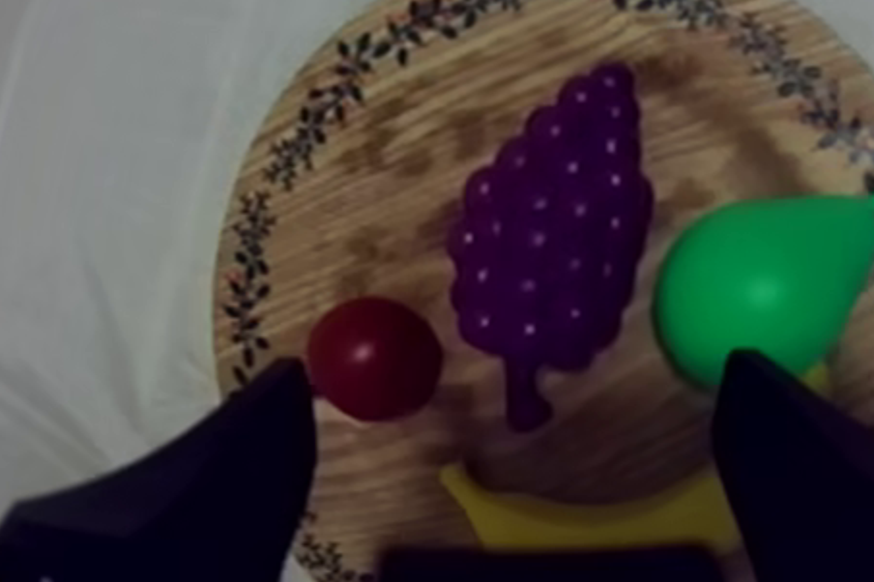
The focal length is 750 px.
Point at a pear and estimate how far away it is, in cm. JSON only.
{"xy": [764, 269], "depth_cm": 22.6}
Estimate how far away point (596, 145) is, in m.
0.264
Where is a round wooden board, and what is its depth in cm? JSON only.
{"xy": [774, 120], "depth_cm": 27.7}
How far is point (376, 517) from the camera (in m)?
0.317
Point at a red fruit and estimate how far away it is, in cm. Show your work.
Position in the image: (372, 343)
Opposite edges: (375, 298), (375, 420)
Apparent span = 420 - 298 = 122 px
Real span: about 4.9 cm
Distance from the camera = focal length * real span / apparent span = 750 * 4.9 / 122 = 30.1 cm
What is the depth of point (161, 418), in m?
0.365
